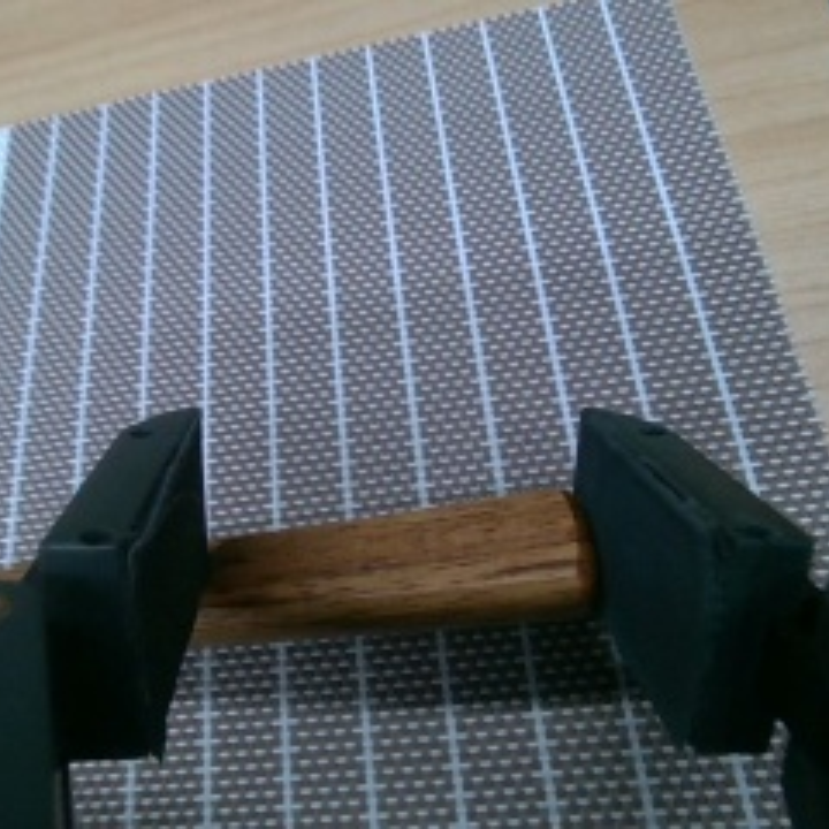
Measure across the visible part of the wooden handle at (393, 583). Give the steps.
Actual size ≈ 1.4 cm
Opposite edges: (388, 516), (397, 627)
Size in pixels = √((397 - 388)² + (627 - 516)²) = 111 px
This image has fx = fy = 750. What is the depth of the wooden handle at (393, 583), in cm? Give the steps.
Depth = focal length · actual size / size in pixels = 750 · 1.4 / 111 = 9.5 cm
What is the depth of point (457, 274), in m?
0.14
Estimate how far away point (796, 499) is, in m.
0.12
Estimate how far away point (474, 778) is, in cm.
10.9
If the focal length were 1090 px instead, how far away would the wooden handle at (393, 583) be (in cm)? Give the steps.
Depth = focal length · actual size / size in pixels = 1090 · 1.4 / 111 = 13.7 cm
